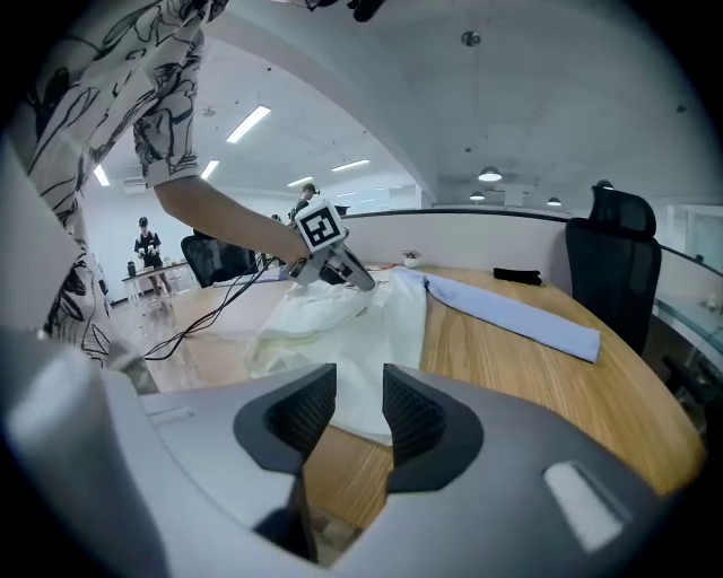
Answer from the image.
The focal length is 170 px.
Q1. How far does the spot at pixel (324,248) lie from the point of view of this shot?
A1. Around 0.274 m

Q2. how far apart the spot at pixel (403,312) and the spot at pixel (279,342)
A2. Around 0.223 m

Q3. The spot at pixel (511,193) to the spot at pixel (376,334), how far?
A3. Around 7.237 m

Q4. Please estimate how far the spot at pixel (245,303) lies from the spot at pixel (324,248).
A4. Around 0.296 m

